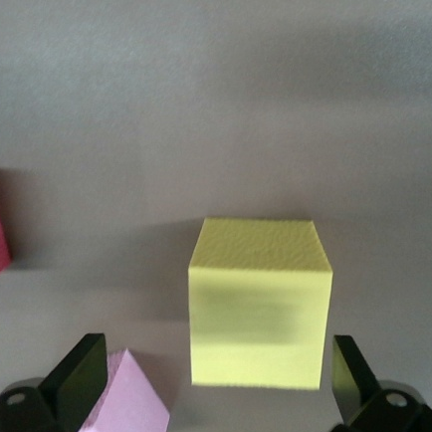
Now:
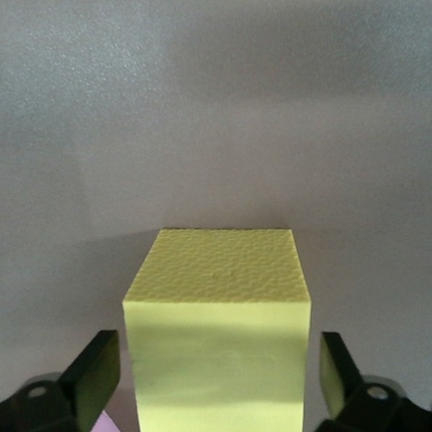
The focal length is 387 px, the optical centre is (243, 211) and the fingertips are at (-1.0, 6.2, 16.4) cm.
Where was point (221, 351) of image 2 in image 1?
[261, 309]
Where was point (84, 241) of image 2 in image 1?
[140, 226]
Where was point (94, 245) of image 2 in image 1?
[148, 229]
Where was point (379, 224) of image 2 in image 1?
[385, 219]
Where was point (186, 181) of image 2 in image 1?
[228, 178]
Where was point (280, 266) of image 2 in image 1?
[306, 247]
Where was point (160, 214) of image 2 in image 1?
[205, 205]
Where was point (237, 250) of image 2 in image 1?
[271, 234]
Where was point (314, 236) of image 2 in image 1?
[330, 227]
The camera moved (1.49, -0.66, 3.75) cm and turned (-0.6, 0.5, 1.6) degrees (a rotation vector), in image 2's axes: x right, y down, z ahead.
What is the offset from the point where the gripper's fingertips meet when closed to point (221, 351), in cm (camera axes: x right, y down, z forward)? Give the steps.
In image 1: (261, 309)
Lens distortion: small
Without the rotation = (261, 309) rotated by (0.6, -0.5, -1.6) degrees = (260, 304)
Disparity in y = 304 - 351 = -47 px
Pixels from centre = 304 - 211 = 93 px
Depth = (focal length * move down - pixels from centre * move ahead) / disparity = (387 * (-0.66) - 93 * 3.75) / (-47) = (-255.42 - 348.75) / (-47) = -604.17 / (-47) = 12.9 cm
Right of the camera = (x - centre x) * depth / focal length = (221 - 243) * 12.9 / 387 = -0.7 cm
Down from the camera = (y - centre y) * depth / focal length = (351 - 211) * 12.9 / 387 = 4.7 cm
Offset = (right, down, depth) - fingertips = (-0.7, 4.7, 12.9) - (-1.0, 6.2, 16.4) = (0.3, -1.5, -3.5) cm
Is that point where the fingertips would close? no
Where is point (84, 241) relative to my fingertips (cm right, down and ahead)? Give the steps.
In image 1: (140, 226)
Lens distortion: small
Without the rotation = (140, 226) rotated by (0.6, -0.5, -1.6) degrees = (137, 225)
Disparity in x = 137 - 84 = 53 px
Pixels from centre = 137 - 243 = -106 px
Depth = (focal length * move right - pixels from centre * move ahead) / disparity = (387 * 1.49 - (-106) * 3.75) / 53 = (576.63 - (-397.5)) / 53 = 974.13 / 53 = 18.4 cm
Right of the camera = (x - centre x) * depth / focal length = (84 - 243) * 18.4 / 387 = -7.6 cm
Down from the camera = (y - centre y) * depth / focal length = (241 - 211) * 18.4 / 387 = 1.4 cm
Offset = (right, down, depth) - fingertips = (-7.6, 1.4, 18.4) - (-1.0, 6.2, 16.4) = (-6.6, -4.8, 2.0) cm
Is that point where the fingertips would close? no
